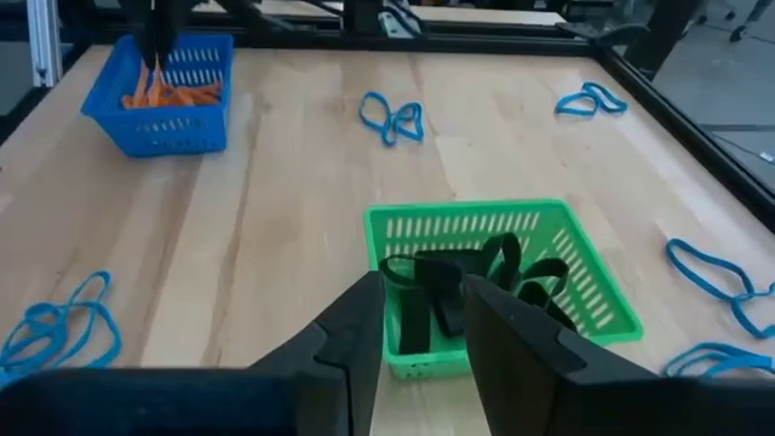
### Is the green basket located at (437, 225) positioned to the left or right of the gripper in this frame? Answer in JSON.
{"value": "right"}

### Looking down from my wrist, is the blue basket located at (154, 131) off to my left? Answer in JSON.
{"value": true}

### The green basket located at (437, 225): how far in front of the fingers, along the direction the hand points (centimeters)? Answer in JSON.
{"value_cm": 17.1}

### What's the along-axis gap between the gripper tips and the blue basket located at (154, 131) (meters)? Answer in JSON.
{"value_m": 0.254}

